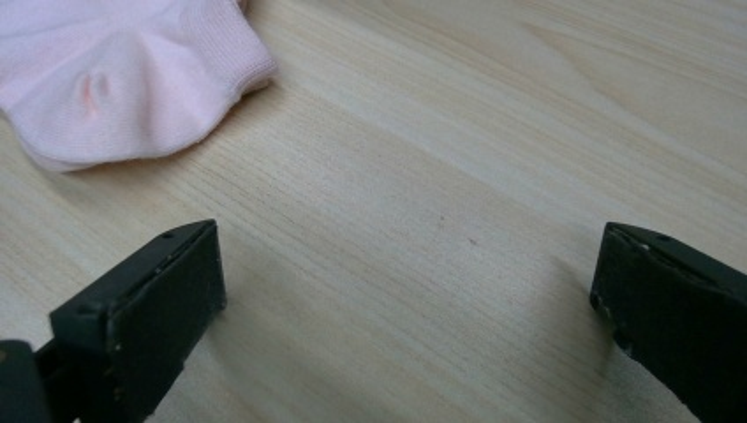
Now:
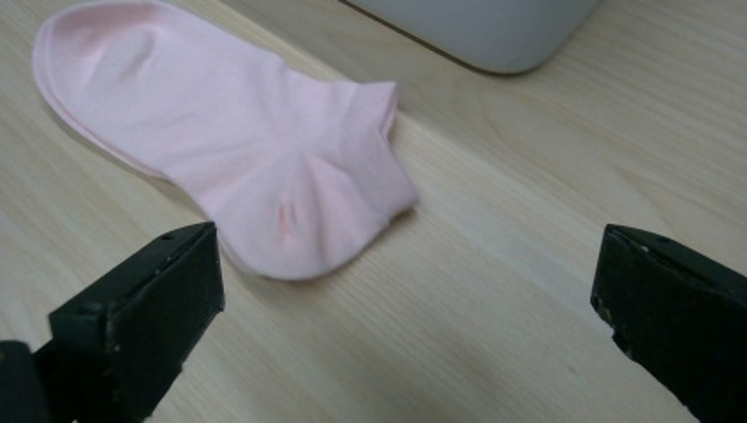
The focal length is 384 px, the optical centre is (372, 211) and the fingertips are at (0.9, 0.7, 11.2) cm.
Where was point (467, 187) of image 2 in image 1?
[345, 57]
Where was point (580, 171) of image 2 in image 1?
[482, 31]
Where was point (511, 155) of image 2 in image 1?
[400, 21]
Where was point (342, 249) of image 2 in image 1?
[180, 131]
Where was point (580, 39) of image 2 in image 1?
out of view
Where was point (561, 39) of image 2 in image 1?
out of view
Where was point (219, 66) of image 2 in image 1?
out of view
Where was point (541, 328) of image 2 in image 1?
[436, 199]
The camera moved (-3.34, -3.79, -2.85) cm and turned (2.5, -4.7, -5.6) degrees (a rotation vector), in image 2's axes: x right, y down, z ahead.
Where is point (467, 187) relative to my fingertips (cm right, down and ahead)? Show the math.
Same point in image 1: (345, 57)
Lens distortion: small
With the camera's turn undone = (345, 57) rotated by (-2.5, 4.7, 5.6) degrees = (391, 76)
Parallax in y = 76 - 187 = -111 px
Pixels from centre = 76 - 211 = -135 px
Depth = (focal length × move down - pixels from centre × move ahead) / parallax = (384 × (-3.79) - (-135) × (-2.85)) / (-111) = (-1455.36 - 384.75) / (-111) = -1840.11 / (-111) = 16.6 cm
Right of the camera = (x - centre x) × depth / focal length = (467 - 372) × 16.6 / 384 = 4.1 cm
Down from the camera = (y - centre y) × depth / focal length = (187 - 211) × 16.6 / 384 = -1.0 cm
From the fingertips = (right, down, depth) - fingertips = (4.1, -1.0, 16.6) - (0.9, 0.7, 11.2) = (3.2, -1.7, 5.4) cm
If I closed now, would that point be between the fingertips? no
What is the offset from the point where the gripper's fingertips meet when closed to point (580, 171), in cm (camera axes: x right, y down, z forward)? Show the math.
Same point in image 1: (482, 31)
Lens distortion: small
With the camera's turn undone = (482, 31) rotated by (-2.5, 4.7, 5.6) degrees = (531, 59)
Parallax in y = 59 - 171 = -112 px
Pixels from centre = 59 - 211 = -152 px
Depth = (focal length × move down - pixels from centre × move ahead) / parallax = (384 × (-3.79) - (-152) × (-2.85)) / (-112) = (-1455.36 - 433.2) / (-112) = -1888.56 / (-112) = 16.9 cm
Right of the camera = (x - centre x) × depth / focal length = (580 - 372) × 16.9 / 384 = 9.2 cm
Down from the camera = (y - centre y) × depth / focal length = (171 - 211) × 16.9 / 384 = -1.8 cm
From the fingertips = (right, down, depth) - fingertips = (9.2, -1.8, 16.9) - (0.9, 0.7, 11.2) = (8.3, -2.5, 5.7) cm
If I closed now, would that point be between the fingertips? no
